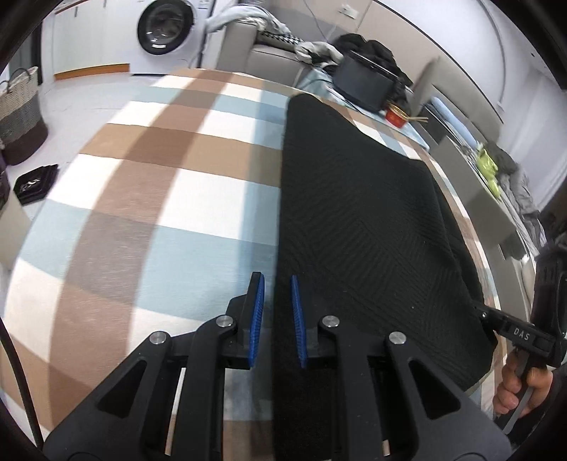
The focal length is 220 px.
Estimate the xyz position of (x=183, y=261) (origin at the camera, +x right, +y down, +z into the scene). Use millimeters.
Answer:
(-59, 24, 132)

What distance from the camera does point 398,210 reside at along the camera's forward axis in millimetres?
186

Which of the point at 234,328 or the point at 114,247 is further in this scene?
the point at 114,247

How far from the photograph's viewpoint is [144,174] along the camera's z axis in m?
0.16

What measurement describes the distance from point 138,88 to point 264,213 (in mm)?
1597

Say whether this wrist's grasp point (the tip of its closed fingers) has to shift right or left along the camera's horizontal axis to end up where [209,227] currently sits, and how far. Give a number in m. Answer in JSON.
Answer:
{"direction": "left", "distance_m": 0.047}

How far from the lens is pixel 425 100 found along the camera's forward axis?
1855 mm

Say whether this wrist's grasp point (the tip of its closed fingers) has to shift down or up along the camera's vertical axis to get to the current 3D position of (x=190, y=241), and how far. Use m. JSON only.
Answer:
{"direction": "up", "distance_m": 0.023}

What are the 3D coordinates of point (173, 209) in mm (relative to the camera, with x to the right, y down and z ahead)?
(-76, -12, 152)

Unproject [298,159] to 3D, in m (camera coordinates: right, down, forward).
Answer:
(0.020, -0.056, 0.180)

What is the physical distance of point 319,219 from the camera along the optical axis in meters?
0.14

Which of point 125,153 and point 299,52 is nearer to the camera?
point 125,153

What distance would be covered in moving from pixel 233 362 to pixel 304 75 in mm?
1433

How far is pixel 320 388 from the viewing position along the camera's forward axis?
0.08 metres

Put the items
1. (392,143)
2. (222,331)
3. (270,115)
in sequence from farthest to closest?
(392,143) > (270,115) > (222,331)

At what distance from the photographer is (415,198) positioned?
20.8 cm

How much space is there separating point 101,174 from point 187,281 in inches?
5.11

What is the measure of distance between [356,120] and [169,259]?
0.42 m

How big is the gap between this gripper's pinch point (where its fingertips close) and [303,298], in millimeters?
49

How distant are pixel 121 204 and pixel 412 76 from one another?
117.15 inches

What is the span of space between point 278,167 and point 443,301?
0.21 metres

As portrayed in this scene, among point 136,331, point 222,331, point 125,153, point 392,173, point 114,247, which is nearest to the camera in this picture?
point 222,331

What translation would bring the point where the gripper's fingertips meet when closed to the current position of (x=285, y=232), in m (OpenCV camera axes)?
(0.007, -0.030, 0.002)

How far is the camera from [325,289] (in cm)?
11.7

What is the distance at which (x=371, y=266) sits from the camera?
13.5cm

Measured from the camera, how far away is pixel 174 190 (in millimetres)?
161

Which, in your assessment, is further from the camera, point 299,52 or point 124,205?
point 299,52
